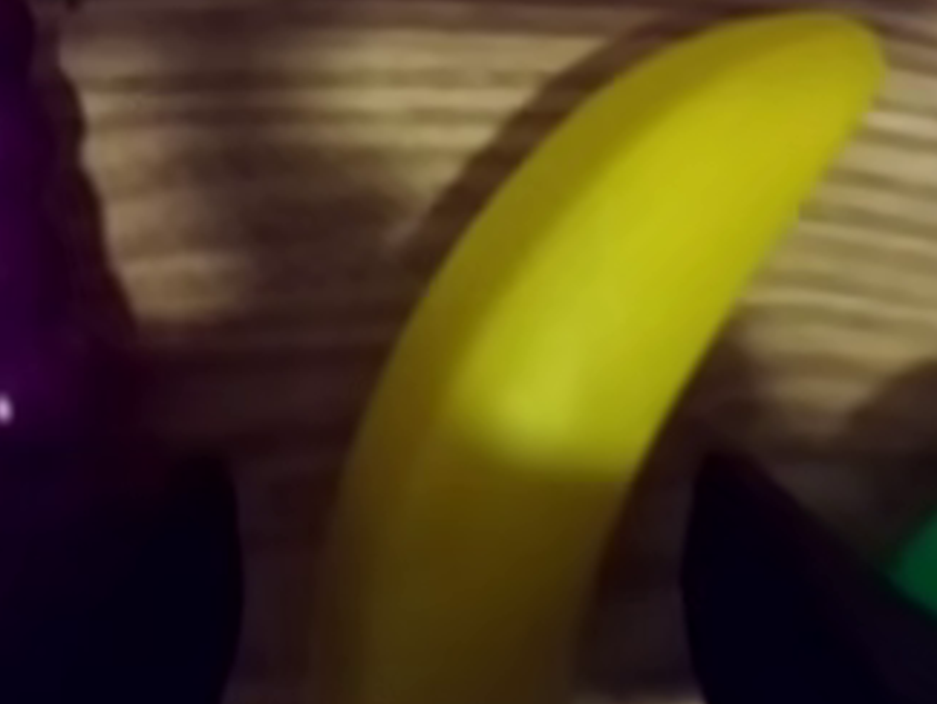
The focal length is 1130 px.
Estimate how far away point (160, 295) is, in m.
0.145
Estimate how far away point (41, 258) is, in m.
0.120
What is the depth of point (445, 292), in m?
0.124
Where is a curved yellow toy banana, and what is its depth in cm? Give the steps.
Position in the image: (575, 379)
Edges: (423, 300), (668, 415)
Apparent span = √((668 - 423)² + (415 - 300)²) = 271 px
Actual span ≈ 3.0 cm
Distance = focal length × actual span / apparent span = 1130 × 3.0 / 271 = 12.5 cm
